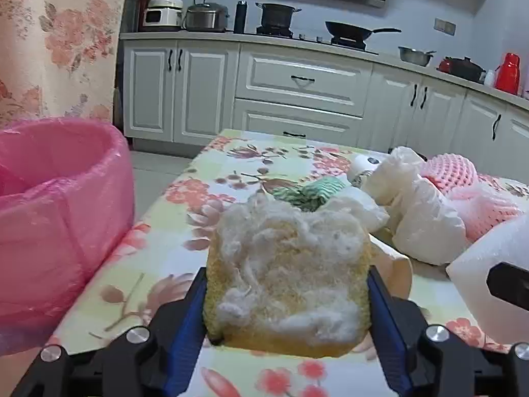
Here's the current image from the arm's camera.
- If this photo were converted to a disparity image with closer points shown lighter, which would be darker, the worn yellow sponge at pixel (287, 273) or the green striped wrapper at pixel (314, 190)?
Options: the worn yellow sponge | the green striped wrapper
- the green striped wrapper
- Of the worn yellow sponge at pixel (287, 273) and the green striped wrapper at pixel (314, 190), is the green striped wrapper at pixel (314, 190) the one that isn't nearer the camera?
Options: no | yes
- yes
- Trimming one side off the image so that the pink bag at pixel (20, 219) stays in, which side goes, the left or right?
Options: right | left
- right
